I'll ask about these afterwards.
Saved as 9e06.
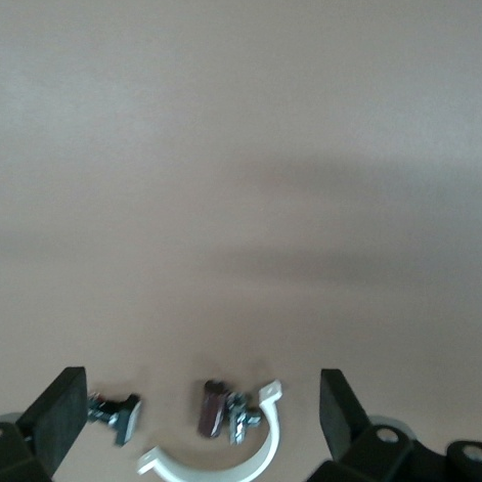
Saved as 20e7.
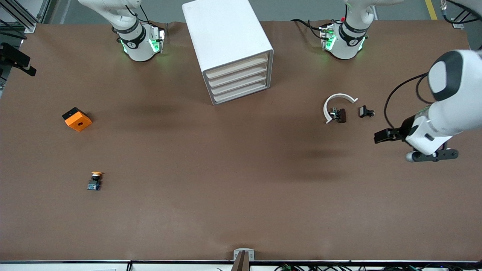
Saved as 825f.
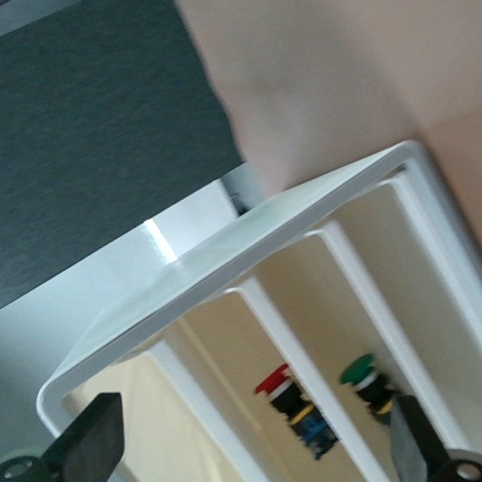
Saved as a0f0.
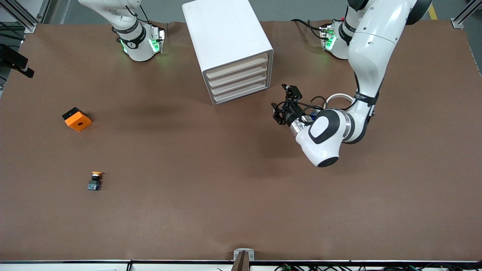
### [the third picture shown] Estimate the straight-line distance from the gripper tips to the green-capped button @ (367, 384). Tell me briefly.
About 0.259 metres straight-line.

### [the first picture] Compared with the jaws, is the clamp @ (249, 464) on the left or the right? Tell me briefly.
Right, I think.

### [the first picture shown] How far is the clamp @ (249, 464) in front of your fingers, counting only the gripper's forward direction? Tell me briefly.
Approx. 0.307 metres.

